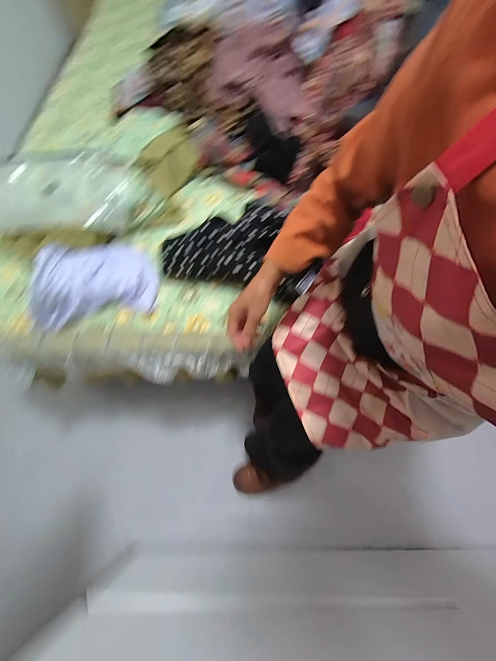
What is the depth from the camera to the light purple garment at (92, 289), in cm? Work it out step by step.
Opposite edges: (29, 291), (159, 287)
True size parallel to the image plane ≈ 29.6 cm
Size in the image = sqrt((159 - 29)^2 + (291 - 287)^2) = 130 px
Focal length ≈ 260 px
Distance from the camera = focal length * true size / size in the image = 260 * 29.6 / 130 = 59.2 cm
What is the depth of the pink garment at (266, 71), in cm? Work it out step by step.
Opposite edges: (277, 23), (277, 131)
True size parallel to the image plane ≈ 28.2 cm
Size in the image = 131 - 23 = 108 px
Distance from the camera = focal length * true size / size in the image = 260 * 28.2 / 108 = 67.9 cm
